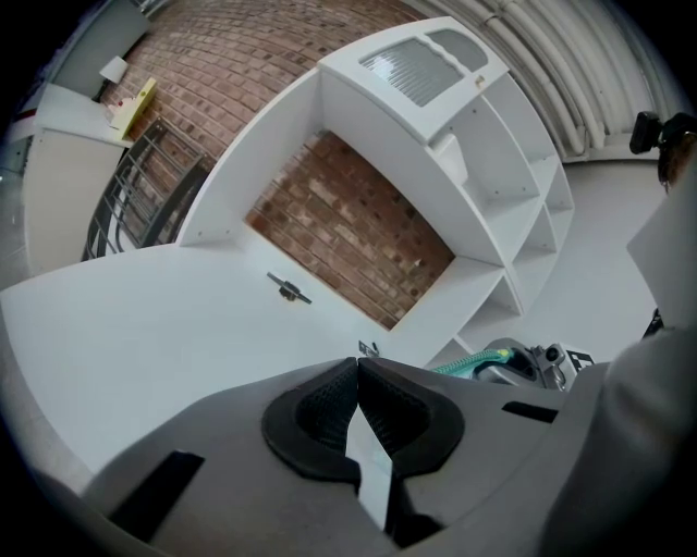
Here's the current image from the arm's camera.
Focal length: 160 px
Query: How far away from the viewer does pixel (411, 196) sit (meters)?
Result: Estimated at 0.503 meters.
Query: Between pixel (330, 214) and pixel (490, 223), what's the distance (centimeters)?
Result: 61.1 centimeters or so.
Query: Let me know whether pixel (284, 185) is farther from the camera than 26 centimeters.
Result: Yes
